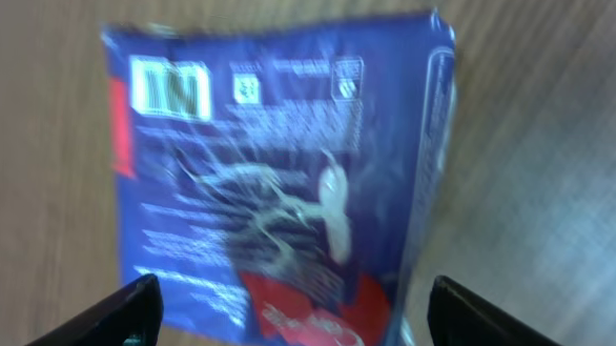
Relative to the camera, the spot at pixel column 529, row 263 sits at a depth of 0.155 m.
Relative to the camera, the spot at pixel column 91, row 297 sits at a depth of 0.231 m.
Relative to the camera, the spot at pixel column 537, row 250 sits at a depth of 0.152 m.
